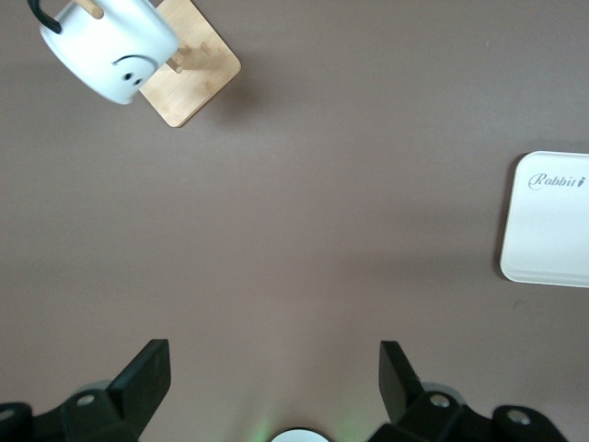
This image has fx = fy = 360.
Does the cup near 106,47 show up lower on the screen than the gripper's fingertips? no
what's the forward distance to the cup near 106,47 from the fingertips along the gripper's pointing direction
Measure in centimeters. 16.7
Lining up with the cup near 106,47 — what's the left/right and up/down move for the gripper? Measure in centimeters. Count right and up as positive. -15.9, 20.5
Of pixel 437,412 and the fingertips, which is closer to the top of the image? the fingertips
